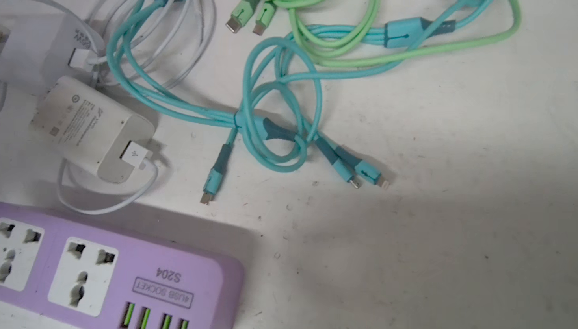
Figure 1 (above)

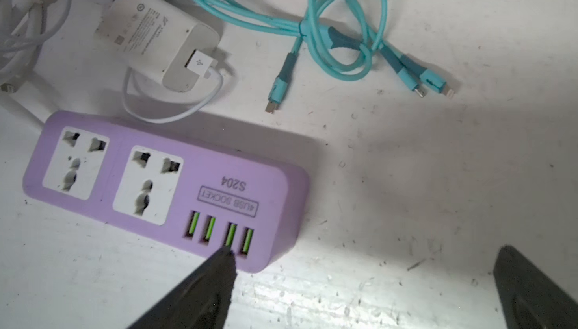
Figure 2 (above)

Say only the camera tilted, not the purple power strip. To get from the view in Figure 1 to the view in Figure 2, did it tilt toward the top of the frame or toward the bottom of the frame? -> toward the bottom of the frame
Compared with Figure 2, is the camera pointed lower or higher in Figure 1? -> higher
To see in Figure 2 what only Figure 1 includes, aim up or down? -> up
